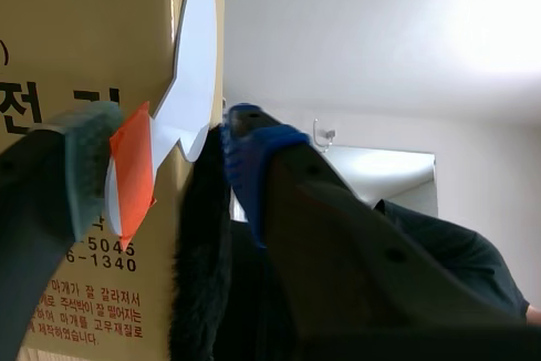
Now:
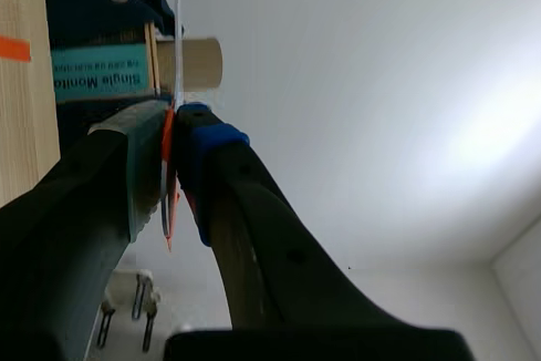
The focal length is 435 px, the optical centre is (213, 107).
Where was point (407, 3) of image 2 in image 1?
out of view
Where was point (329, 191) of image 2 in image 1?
[411, 25]
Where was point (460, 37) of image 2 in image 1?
out of view
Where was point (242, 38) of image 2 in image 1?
out of view
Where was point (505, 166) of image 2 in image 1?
out of view
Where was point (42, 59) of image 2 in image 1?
out of view
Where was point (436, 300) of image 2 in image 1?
[488, 153]
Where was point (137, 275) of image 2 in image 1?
hidden
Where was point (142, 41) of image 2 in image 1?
out of view
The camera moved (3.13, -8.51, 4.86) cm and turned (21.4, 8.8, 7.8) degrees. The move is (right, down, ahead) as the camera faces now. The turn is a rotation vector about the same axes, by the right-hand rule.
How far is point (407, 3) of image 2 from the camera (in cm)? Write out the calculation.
Match in image 1: out of view, so can't triangulate
Estimated depth ~ 109.2 cm
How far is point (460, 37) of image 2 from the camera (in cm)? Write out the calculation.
Match in image 1: out of view, so can't triangulate
Estimated depth ~ 117.1 cm
